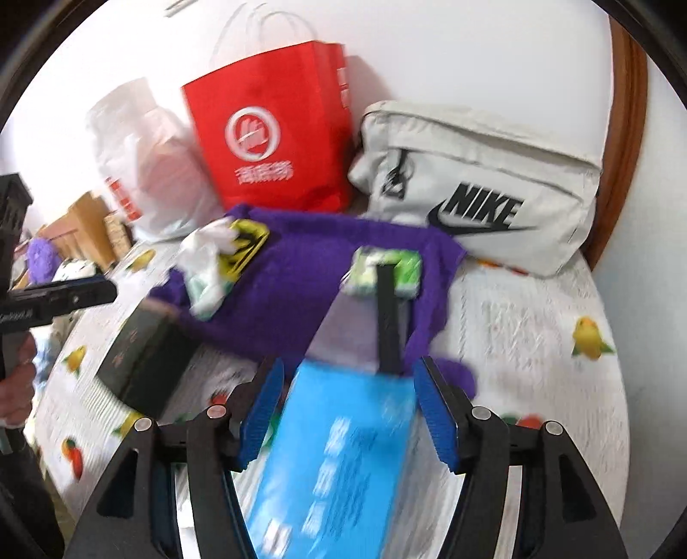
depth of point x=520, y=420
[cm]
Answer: 18.3 centimeters.
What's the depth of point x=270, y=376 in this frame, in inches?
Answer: 3.7 inches.
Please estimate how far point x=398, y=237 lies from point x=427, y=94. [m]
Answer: 0.252 meters.
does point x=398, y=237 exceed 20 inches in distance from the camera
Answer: No.
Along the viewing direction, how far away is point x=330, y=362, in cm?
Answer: 23.5 centimeters.
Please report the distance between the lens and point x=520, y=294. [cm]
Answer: 27.8 centimeters.
